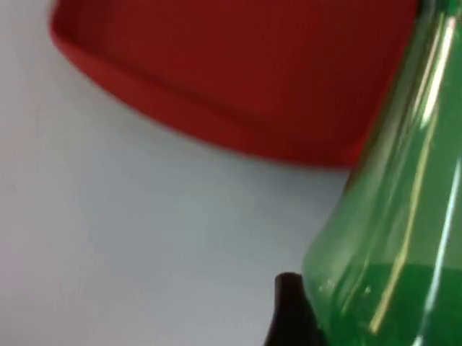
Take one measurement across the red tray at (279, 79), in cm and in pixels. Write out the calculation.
Actual size ≈ 22.2 cm
Edge pixels: (97, 82), (389, 82)
Size in the image = 389 − 97 = 292 px
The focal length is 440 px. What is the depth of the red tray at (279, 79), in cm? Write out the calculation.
Distance from the camera = focal length × actual size ÷ size in the image = 440 × 22.2 ÷ 292 = 33.5 cm
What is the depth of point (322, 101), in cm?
32.8
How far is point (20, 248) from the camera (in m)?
0.337
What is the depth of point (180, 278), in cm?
31.9
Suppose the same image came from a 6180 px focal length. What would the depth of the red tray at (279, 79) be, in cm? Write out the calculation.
Distance from the camera = focal length × actual size ÷ size in the image = 6180 × 22.2 ÷ 292 = 469.8 cm
